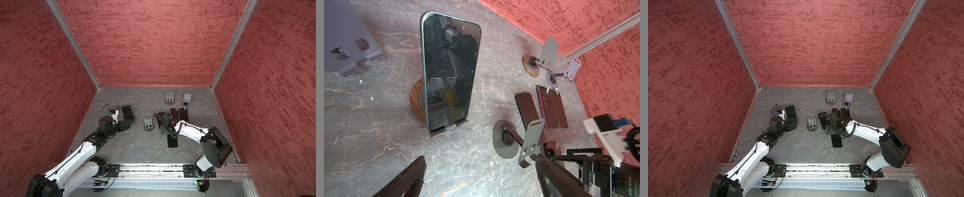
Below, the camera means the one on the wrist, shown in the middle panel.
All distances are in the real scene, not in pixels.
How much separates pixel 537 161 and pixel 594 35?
86.5 cm

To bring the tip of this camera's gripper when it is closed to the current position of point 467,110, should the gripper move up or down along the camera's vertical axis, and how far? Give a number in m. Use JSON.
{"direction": "up", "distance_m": 0.030}

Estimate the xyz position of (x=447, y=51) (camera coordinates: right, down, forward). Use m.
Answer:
(-0.037, -0.048, 0.124)

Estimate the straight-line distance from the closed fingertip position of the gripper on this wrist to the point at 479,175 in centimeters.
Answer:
14.6

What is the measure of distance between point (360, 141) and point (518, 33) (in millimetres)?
572

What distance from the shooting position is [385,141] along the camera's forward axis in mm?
160

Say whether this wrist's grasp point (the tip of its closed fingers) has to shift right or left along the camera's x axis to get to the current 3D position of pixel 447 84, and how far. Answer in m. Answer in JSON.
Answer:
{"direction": "left", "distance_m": 0.043}

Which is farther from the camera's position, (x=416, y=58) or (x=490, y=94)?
(x=490, y=94)

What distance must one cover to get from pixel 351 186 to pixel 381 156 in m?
0.04

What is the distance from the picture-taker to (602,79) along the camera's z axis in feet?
1.99

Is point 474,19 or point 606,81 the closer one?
point 474,19

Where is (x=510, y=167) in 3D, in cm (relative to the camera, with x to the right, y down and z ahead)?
(6.7, 14.9, 25.1)

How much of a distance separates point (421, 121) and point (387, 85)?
78 millimetres

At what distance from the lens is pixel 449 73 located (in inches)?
5.47

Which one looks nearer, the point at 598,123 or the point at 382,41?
the point at 382,41

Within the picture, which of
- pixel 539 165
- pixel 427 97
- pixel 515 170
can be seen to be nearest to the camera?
pixel 539 165

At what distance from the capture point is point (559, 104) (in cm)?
45.1

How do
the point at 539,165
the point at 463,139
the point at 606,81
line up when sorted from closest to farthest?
the point at 539,165, the point at 463,139, the point at 606,81

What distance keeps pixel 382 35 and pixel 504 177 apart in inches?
13.87

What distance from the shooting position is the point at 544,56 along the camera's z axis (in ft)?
1.25

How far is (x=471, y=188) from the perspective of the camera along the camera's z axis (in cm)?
19.7

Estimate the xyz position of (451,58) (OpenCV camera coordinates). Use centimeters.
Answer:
(-3.5, -4.3, 13.1)

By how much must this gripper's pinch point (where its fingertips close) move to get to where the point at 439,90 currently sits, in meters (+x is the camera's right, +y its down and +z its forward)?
(-0.052, -0.059, 0.048)

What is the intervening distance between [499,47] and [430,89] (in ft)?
1.04

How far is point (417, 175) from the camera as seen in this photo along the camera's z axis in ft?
0.27

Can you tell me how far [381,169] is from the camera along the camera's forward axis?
14.9 centimetres

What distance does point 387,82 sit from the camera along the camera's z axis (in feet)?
0.60
